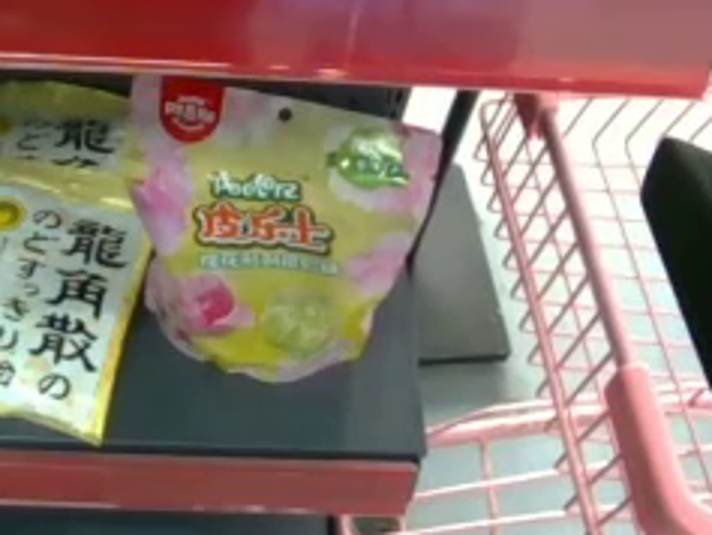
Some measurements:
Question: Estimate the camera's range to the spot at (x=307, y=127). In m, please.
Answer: Depth: 0.534 m.

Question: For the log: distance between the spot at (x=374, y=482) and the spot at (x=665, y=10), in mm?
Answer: Estimated: 424 mm.

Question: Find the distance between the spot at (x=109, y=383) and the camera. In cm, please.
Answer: The camera is 62.1 cm from the spot at (x=109, y=383).

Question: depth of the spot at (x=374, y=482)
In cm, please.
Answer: About 65.4 cm from the camera.

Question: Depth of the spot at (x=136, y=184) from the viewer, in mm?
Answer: It's 552 mm away.

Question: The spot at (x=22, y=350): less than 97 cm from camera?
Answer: Yes

